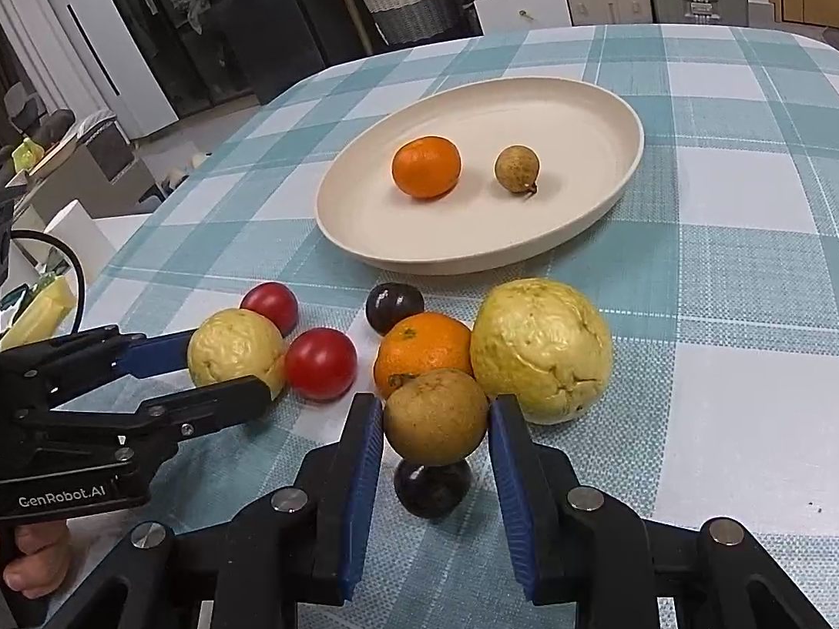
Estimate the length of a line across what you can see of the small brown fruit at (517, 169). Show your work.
Actual size: about 2.9 cm
Opposite edges: (517, 145), (517, 194)
Size in the image = 194 - 145 = 49 px
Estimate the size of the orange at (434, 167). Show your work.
Actual size: about 4.3 cm
Opposite edges: (391, 167), (461, 167)
Size in the image = 461 - 391 = 70 px
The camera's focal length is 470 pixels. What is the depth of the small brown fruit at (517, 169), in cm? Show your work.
Distance = focal length * actual size / size in the image = 470 * 2.9 / 49 = 27.8 cm
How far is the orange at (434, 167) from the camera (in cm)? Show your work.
Distance = focal length * actual size / size in the image = 470 * 4.3 / 70 = 28.9 cm
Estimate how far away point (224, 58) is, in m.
2.276
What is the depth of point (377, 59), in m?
0.607
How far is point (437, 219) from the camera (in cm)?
28.3
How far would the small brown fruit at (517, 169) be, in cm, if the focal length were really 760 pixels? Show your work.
Distance = focal length * actual size / size in the image = 760 * 2.9 / 49 = 45.0 cm
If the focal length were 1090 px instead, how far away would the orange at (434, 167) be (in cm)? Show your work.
Distance = focal length * actual size / size in the image = 1090 * 4.3 / 70 = 67.0 cm
